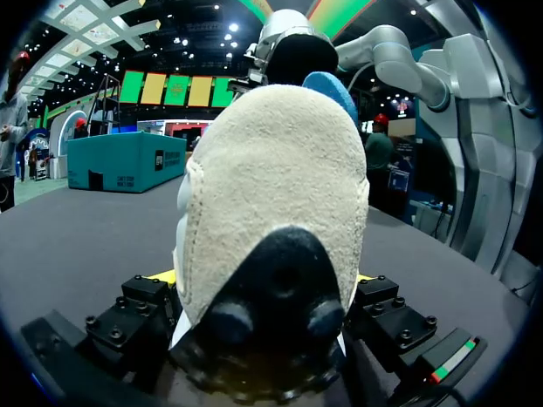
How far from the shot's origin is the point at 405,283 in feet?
0.456

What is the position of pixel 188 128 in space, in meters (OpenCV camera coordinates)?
(-2.150, -1.947, 4.161)

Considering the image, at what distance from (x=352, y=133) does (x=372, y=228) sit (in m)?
0.291

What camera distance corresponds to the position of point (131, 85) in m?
3.232

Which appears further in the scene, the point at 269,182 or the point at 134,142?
the point at 134,142

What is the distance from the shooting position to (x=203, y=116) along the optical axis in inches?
163.93

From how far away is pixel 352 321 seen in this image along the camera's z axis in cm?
6.8

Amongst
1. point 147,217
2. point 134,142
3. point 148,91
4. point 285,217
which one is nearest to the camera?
point 285,217

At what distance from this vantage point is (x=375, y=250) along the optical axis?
0.213m

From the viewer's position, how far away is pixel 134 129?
3.929 meters

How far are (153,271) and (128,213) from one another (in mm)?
167

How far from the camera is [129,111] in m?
3.646

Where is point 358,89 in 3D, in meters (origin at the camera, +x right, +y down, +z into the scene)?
(1.331, -1.737, 2.192)

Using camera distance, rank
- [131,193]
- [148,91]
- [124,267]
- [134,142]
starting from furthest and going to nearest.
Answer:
[148,91], [131,193], [134,142], [124,267]

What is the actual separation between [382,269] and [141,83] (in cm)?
618.1

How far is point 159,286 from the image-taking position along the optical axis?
6.4 centimetres

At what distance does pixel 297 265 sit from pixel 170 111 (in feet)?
17.620

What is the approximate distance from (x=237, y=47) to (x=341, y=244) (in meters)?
5.365

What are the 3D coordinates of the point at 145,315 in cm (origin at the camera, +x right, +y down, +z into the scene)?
(-4.7, 4.2, 4.8)

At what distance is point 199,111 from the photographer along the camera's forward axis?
4120 millimetres

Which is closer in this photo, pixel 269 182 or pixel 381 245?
pixel 269 182

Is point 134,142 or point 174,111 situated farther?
point 174,111

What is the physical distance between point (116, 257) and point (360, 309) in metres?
0.198
